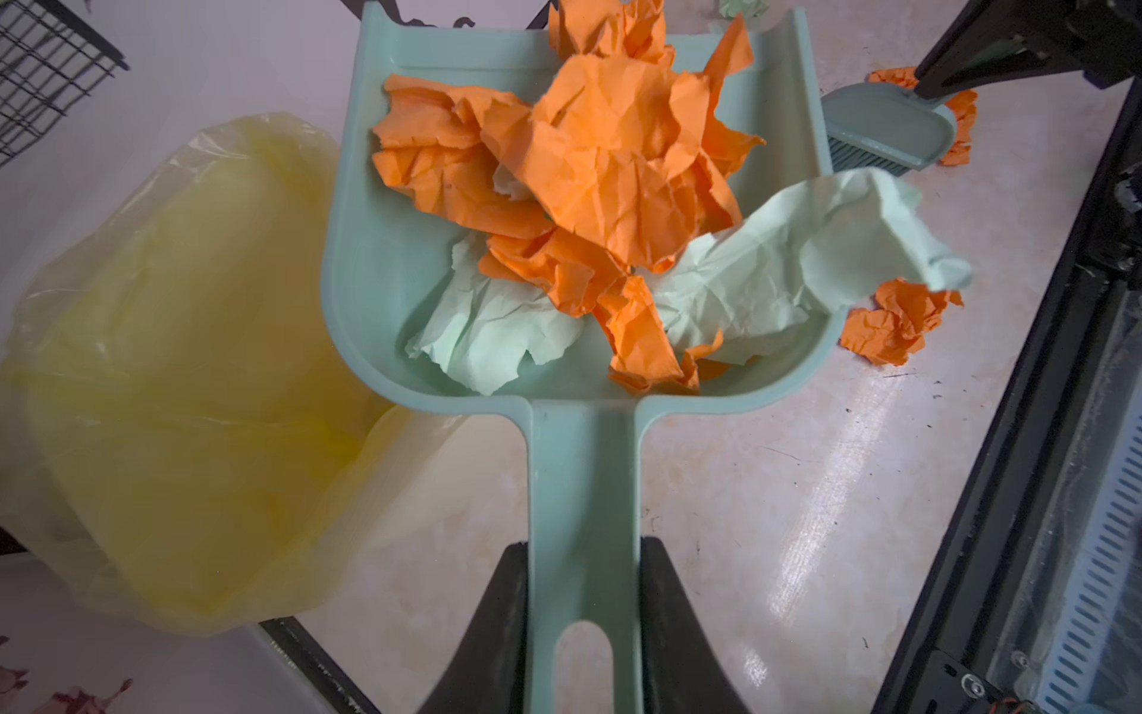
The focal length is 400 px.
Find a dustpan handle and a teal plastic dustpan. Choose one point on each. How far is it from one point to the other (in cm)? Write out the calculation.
Dustpan handle: at (592, 499), depth ≈ 8.4 cm
Teal plastic dustpan: at (493, 58), depth ≈ 13.5 cm
Offset across the image ≈ 12.4 cm
Depth offset = 13.5 − 8.4 = 5.1 cm
Distance = √(offset across the image² + depth offset²) = √(12.4² + 5.1²) = 13.4 cm
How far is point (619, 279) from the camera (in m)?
0.10
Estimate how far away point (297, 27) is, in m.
0.40
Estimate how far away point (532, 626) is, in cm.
7.3
